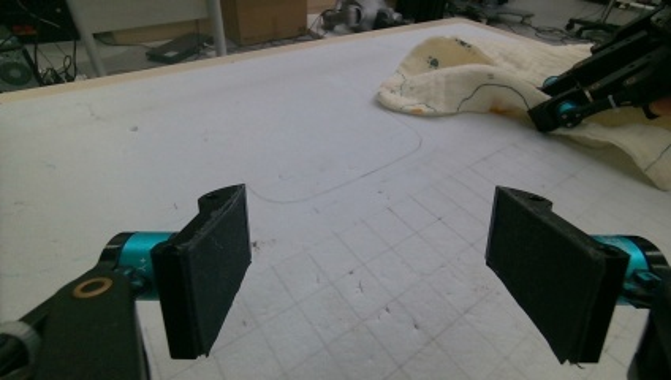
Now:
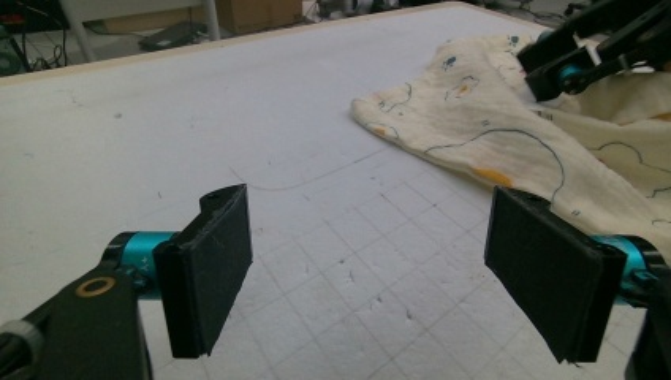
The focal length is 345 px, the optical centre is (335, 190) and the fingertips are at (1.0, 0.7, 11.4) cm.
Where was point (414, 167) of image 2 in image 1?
[419, 182]
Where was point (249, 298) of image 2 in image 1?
[263, 307]
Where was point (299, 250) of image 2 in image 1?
[310, 261]
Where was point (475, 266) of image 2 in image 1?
[479, 279]
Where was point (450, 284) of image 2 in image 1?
[455, 295]
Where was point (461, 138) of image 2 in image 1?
[465, 154]
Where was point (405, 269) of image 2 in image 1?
[412, 281]
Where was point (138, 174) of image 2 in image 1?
[155, 186]
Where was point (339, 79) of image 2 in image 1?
[346, 95]
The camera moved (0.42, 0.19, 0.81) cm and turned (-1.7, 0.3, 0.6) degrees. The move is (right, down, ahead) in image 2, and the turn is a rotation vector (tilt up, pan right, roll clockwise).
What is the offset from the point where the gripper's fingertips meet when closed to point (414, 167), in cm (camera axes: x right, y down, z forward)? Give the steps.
In image 1: (419, 182)
Lens distortion: small
With the camera's turn undone = (419, 182) rotated by (1.7, -0.3, -0.6) degrees = (417, 171)
Disparity in y = 171 - 167 = 4 px, too small to triangulate
Depth by eye ~ 22.3 cm
Right of the camera = (x - centre x) * depth / focal length = (414 - 335) * 22.3 / 345 = 5.1 cm
Down from the camera = (y - centre y) * depth / focal length = (167 - 190) * 22.3 / 345 = -1.5 cm
From the fingertips = (right, down, depth) - fingertips = (5.1, -1.5, 22.3) - (1.0, 0.7, 11.4) = (4.1, -2.2, 10.9) cm
Between the fingers? no
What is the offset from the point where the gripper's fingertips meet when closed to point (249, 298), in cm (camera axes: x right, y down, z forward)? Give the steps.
In image 1: (263, 307)
Lens distortion: small
With the camera's turn undone = (263, 307) rotated by (1.7, -0.3, -0.6) degrees = (263, 297)
Disparity in x = 263 - 249 = 14 px
Pixels from centre = 263 - 335 = -72 px
Depth = (focal length * move right - pixels from centre * move ahead) / disparity = (345 * 0.42 - (-72) * 0.81) / 14 = (144.9 - (-58.32)) / 14 = 203.22 / 14 = 14.5 cm
Right of the camera = (x - centre x) * depth / focal length = (249 - 335) * 14.5 / 345 = -3.6 cm
Down from the camera = (y - centre y) * depth / focal length = (298 - 190) * 14.5 / 345 = 4.5 cm
From the fingertips = (right, down, depth) - fingertips = (-3.6, 4.5, 14.5) - (1.0, 0.7, 11.4) = (-4.6, 3.8, 3.1) cm
Between the fingers? no
